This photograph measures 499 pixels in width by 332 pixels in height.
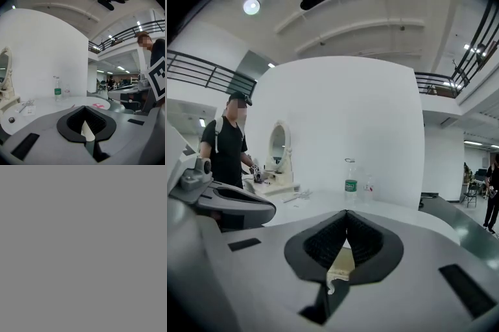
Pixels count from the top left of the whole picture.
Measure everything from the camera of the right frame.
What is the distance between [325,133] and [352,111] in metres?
0.316

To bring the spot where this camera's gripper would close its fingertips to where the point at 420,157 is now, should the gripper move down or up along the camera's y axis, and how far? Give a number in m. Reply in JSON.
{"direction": "up", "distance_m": 0.117}

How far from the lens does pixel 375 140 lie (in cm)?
67.3

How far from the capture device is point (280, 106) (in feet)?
4.206

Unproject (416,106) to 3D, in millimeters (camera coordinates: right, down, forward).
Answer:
(647, -490, 535)

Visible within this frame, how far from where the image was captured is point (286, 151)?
1.207m

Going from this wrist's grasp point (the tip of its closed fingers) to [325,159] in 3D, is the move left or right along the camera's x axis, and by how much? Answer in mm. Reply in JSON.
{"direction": "left", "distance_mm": 80}

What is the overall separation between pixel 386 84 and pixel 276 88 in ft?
5.839

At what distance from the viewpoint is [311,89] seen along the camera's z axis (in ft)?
3.256

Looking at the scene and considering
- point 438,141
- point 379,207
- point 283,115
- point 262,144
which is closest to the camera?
point 379,207

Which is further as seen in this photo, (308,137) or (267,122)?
(267,122)

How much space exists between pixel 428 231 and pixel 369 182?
448mm

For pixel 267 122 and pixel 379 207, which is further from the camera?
pixel 267 122

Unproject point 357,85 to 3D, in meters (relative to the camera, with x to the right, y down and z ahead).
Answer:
(0.202, -0.741, 0.722)

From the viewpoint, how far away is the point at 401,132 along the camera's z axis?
1.959 feet

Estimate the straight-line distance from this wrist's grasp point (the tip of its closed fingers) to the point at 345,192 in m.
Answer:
0.612

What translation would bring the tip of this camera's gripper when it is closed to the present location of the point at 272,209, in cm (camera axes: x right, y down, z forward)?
(-9.6, 0.8, 1.6)

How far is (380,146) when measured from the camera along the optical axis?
658 millimetres

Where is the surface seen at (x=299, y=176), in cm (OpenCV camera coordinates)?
(-38.2, 12.1, 111.1)

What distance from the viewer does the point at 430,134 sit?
2.151 metres

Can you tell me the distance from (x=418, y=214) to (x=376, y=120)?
72.8 cm

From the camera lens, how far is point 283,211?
538mm

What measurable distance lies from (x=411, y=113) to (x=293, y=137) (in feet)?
4.045

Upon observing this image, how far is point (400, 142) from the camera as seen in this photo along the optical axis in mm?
603

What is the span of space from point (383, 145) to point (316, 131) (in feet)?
2.130

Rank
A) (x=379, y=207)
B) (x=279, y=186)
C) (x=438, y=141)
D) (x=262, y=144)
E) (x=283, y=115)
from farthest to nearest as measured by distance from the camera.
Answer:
1. (x=438, y=141)
2. (x=262, y=144)
3. (x=283, y=115)
4. (x=279, y=186)
5. (x=379, y=207)

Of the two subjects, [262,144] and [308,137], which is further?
[262,144]
